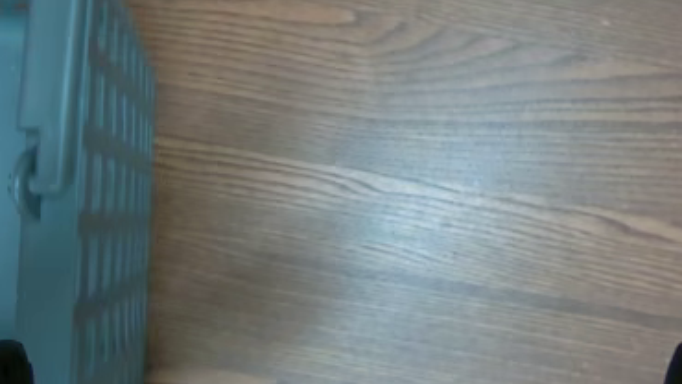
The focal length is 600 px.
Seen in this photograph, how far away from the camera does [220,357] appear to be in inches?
17.61

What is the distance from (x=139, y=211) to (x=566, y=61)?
34.1cm

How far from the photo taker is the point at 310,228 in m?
0.454

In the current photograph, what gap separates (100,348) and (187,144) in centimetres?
20.6

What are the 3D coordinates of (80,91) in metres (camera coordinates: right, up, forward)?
(-0.077, 0.030, 0.175)

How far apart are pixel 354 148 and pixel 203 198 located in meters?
0.120

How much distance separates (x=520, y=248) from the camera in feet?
1.521

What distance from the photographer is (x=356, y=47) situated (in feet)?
1.512

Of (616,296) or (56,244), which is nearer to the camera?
(56,244)

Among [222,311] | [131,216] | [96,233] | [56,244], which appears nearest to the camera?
[56,244]

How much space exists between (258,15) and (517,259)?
27.3 centimetres

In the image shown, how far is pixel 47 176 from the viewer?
172 millimetres

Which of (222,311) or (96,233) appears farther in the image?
(222,311)

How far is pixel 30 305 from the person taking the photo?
7.02 inches

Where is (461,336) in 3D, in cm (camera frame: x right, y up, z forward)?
(9.1, -10.9, 45.9)

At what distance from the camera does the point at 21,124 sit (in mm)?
168

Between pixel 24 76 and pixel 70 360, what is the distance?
8.5cm

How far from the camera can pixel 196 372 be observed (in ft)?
1.463

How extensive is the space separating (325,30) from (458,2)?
0.354 ft

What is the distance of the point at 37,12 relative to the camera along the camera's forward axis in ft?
0.558

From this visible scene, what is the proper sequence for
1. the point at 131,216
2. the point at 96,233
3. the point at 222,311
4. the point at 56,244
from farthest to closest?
the point at 222,311 > the point at 131,216 > the point at 96,233 > the point at 56,244

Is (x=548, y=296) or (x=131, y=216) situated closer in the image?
(x=131, y=216)

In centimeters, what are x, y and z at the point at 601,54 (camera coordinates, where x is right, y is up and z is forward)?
(20.8, 11.0, 47.3)
